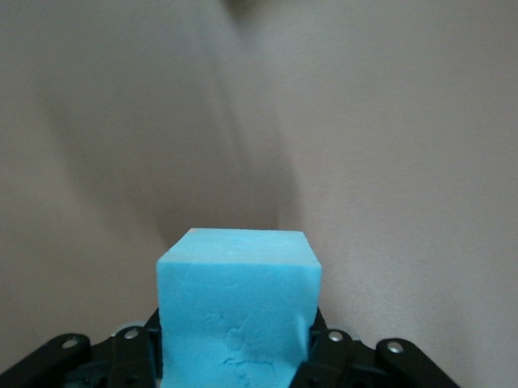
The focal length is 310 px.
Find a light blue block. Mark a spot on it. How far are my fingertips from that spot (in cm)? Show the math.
Where the fingertips would meet: pixel (241, 315), depth: about 16.4 cm
Light blue block: pixel (238, 288), depth: about 11.3 cm
Forward = object depth - fingertip depth = 11.3 - 16.4 = -5.1 cm
Right of the fingertips: about 0.2 cm
Down from the fingertips: about -2.9 cm
Total distance = sqrt(forward^2 + right^2 + down^2) = sqrt((-5.1)^2 + 0.2^2 + (-2.9)^2) = 5.9 cm
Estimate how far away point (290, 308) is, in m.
0.115
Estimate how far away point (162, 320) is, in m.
0.120
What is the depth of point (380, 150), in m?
0.200
